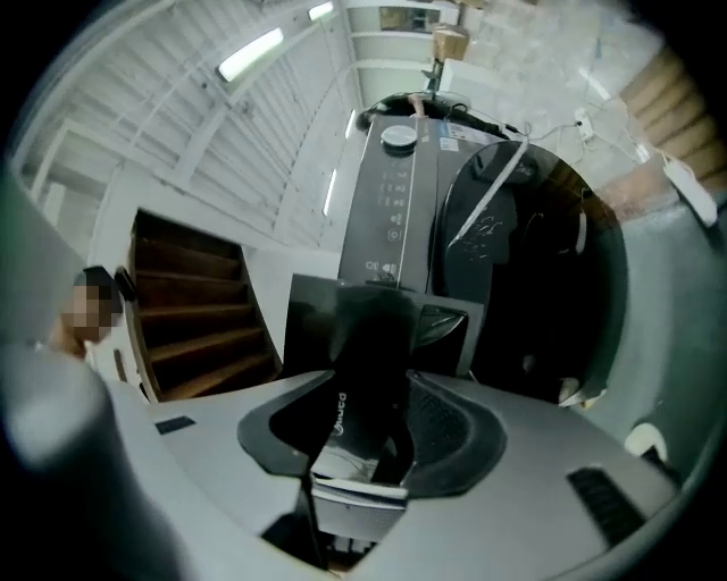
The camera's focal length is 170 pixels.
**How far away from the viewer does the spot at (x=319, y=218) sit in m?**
4.1 m.

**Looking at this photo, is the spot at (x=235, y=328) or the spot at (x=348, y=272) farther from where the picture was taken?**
The spot at (x=235, y=328).

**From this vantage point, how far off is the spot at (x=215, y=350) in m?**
1.0 m.

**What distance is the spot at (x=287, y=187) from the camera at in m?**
2.6 m.

